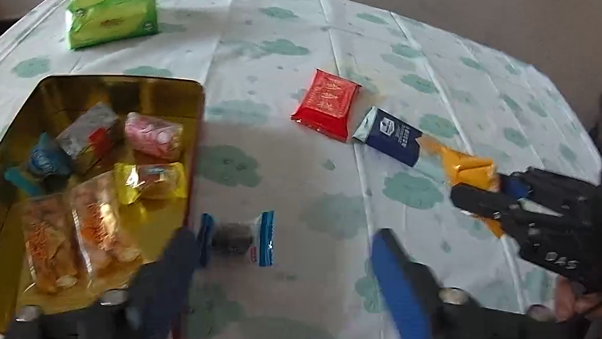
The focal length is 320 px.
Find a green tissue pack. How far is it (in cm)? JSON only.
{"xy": [111, 15], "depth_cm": 35.7}
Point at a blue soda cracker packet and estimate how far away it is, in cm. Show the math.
Pixel: (392, 135)
Endpoints: (361, 121), (420, 150)
Apparent span = √((420 − 361)² + (150 − 121)²) = 66 px
Physical span ≈ 7.3 cm
Depth = focal length × physical span / apparent span = 320 × 7.3 / 66 = 35.4 cm
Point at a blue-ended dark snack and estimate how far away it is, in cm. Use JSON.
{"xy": [236, 238], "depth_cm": 22.7}
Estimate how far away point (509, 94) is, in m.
0.53
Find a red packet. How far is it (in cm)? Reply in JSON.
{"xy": [327, 103], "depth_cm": 35.2}
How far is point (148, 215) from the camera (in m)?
0.24
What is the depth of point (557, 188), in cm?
18.2
